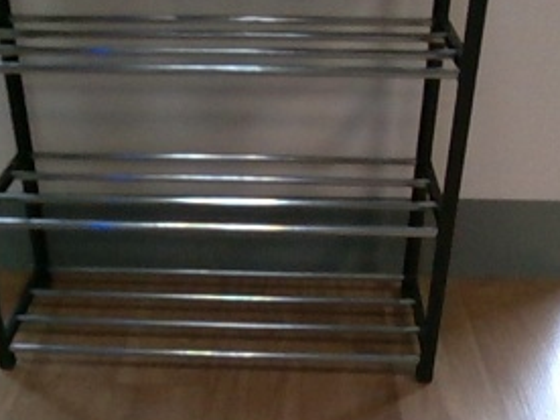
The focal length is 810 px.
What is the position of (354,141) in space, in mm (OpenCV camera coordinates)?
(95, -87, 1072)

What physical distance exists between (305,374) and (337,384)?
41 mm

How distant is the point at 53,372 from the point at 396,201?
0.48 m

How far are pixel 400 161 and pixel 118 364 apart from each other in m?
0.44

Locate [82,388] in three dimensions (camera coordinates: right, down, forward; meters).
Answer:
(-0.225, 0.203, 0.895)

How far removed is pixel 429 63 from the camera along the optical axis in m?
0.92

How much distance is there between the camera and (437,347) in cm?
98.9

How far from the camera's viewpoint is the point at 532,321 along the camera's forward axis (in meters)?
1.05

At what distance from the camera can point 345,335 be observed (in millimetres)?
1007

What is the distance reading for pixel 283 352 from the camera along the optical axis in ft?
3.17

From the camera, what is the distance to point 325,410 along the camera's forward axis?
2.869ft

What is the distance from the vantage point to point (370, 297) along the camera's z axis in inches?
42.96

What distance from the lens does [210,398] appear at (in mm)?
888

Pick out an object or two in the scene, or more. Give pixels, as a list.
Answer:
- whole shoe rack (216, 114)

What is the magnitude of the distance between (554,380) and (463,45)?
406 mm
